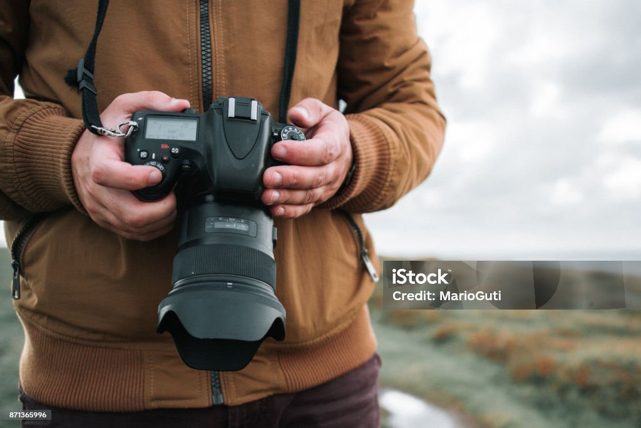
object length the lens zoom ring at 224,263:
3 in
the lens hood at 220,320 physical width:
4 in
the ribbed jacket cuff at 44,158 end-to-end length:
3 in
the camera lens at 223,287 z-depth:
24 in
